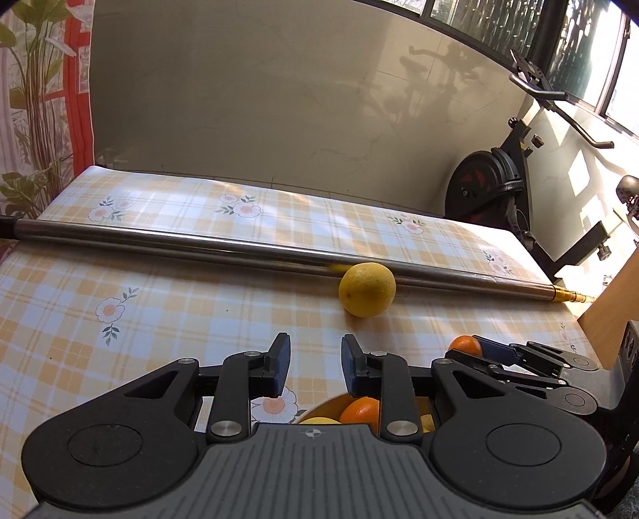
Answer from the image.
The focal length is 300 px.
Quick one: depth of the long metal pole at <240, 250>?
Answer: About 310 mm.
How far does the camera sit from the exercise bike at <499, 192>?
Answer: About 1032 mm.
Which has the larger distance to the camera, the yellow bowl at <332, 403> or the spot at <360, 158>?
Answer: The spot at <360, 158>.
